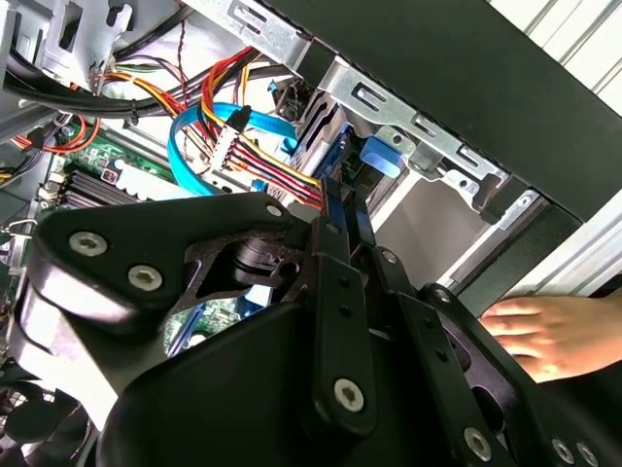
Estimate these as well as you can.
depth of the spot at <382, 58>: 12 centimeters
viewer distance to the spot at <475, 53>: 12 centimeters
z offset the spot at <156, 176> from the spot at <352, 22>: 19 centimeters
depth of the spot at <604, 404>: 48 centimeters
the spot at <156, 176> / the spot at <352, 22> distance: 23 centimeters
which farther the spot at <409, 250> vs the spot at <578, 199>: the spot at <409, 250>
